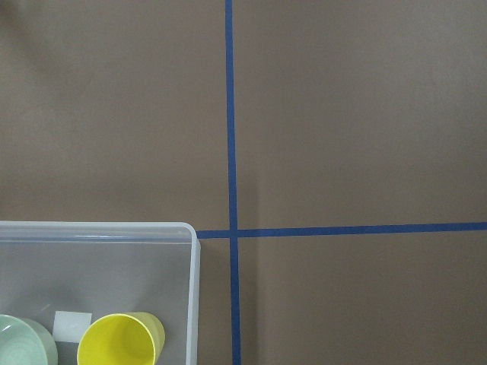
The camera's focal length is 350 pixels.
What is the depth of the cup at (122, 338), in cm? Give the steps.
Physical size ≈ 8.9 cm
Endpoints: (81, 338), (165, 338)
Size in the image = 165 − 81 = 84 px
Distance from the camera = focal length × physical size / size in the image = 350 × 8.9 / 84 = 37.1 cm
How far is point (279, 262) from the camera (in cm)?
43.9
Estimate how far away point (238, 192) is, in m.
0.458
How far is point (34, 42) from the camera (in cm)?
50.6
